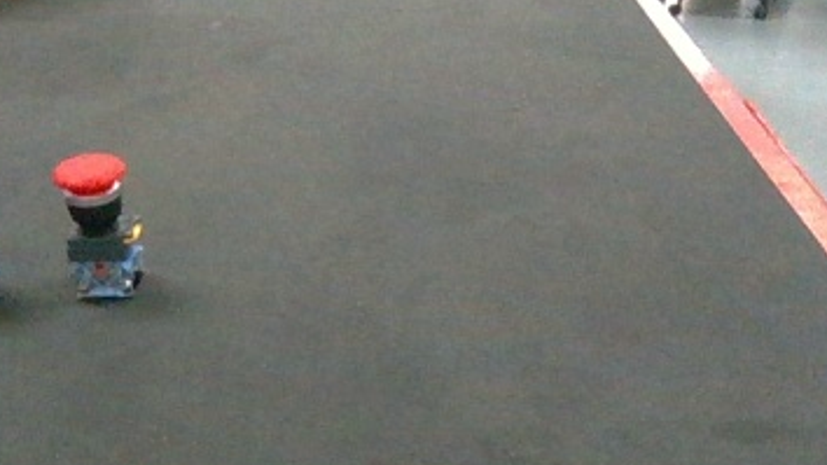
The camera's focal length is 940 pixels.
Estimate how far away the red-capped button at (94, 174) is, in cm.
51.0
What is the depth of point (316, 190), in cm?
68.2
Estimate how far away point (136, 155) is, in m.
0.728
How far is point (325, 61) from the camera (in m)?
0.933
